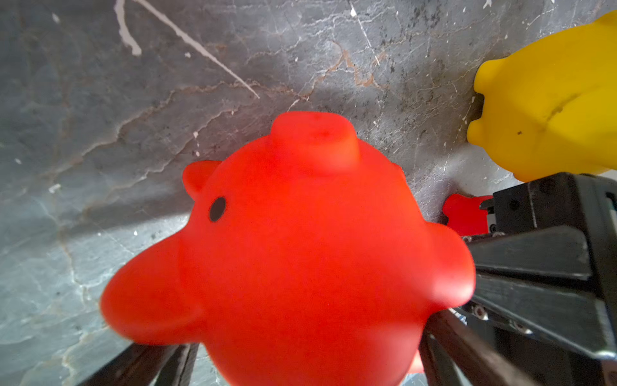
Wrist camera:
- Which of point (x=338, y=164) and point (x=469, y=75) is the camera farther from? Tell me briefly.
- I think point (x=469, y=75).
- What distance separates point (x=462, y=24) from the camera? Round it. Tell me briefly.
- That's 17cm.
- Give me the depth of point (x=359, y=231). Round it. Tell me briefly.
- Roughly 6cm from the viewpoint.
